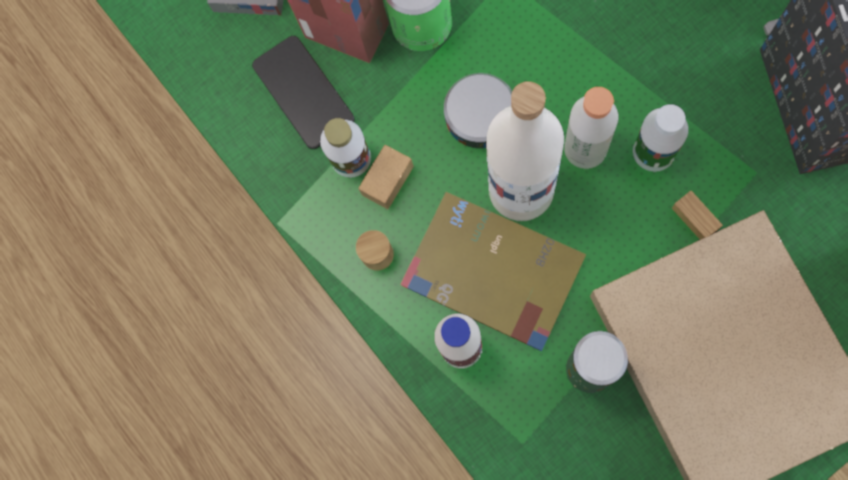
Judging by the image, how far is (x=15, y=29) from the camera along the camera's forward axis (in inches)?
79.44

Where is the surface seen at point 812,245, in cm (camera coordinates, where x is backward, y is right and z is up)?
(-111.2, 44.2, -0.6)

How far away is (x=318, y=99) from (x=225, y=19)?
0.549 ft

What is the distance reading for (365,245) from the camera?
3.638 ft

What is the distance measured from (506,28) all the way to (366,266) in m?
0.340

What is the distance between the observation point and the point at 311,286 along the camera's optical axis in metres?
1.851

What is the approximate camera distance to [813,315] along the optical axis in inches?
41.63

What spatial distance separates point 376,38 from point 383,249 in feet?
0.880

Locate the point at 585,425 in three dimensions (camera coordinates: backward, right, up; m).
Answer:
(-1.088, 0.180, -0.207)

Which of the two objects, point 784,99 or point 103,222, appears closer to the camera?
point 784,99

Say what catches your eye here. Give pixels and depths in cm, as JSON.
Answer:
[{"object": "bottle", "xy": [591, 128], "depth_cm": 103.2}]

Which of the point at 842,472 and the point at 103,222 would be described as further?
the point at 103,222

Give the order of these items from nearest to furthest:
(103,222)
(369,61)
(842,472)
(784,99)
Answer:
(784,99) → (369,61) → (842,472) → (103,222)

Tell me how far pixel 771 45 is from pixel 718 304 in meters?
0.310

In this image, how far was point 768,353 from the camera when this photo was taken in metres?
1.052

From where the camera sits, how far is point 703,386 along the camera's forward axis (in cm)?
105.0

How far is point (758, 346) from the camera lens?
1.055 meters

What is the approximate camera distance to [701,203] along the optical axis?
111.1 centimetres
